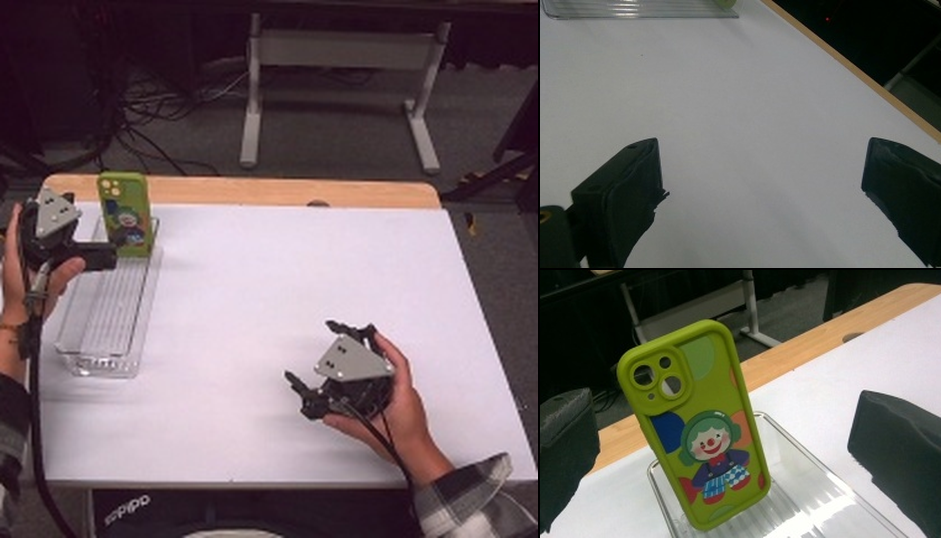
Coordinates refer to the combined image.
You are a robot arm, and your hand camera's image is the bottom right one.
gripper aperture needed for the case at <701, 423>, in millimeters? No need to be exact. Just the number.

74

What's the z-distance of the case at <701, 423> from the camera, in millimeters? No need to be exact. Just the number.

184

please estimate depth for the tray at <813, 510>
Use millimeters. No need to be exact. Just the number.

216

